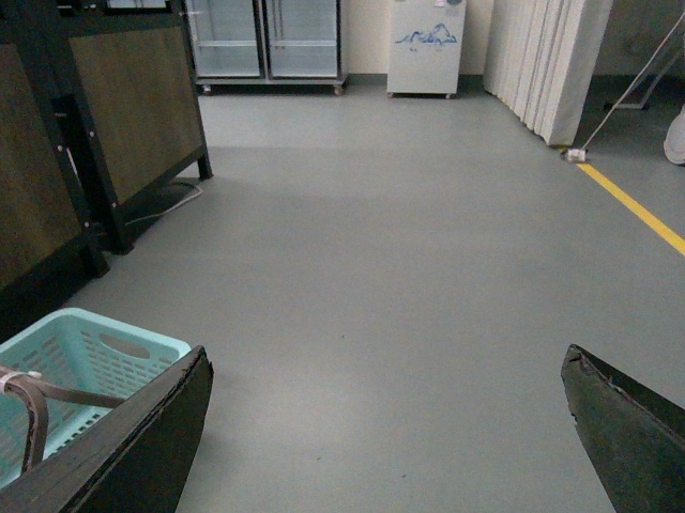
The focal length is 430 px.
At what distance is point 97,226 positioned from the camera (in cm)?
124.4

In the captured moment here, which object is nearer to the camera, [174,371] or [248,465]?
[174,371]

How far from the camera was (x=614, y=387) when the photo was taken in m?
0.08

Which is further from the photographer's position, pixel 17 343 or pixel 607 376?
pixel 17 343

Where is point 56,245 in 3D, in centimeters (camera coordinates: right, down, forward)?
(-69.3, -3.9, 101.7)

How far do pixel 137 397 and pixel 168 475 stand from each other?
0.02m

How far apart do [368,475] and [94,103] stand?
1.09 metres

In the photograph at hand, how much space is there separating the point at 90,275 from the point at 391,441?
95.0 cm

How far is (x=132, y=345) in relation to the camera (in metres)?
0.69

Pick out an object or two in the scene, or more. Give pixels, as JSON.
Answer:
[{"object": "floor", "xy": [406, 266]}]

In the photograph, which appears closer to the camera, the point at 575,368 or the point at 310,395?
the point at 575,368

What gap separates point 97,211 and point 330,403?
0.85 m

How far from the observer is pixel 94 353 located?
2.313 ft

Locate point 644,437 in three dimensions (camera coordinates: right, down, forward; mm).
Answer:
(53, 31, 74)

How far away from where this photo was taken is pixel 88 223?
1.12 m

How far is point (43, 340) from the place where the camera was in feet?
2.19

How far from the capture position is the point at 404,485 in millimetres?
663

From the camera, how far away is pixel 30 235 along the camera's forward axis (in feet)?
3.09
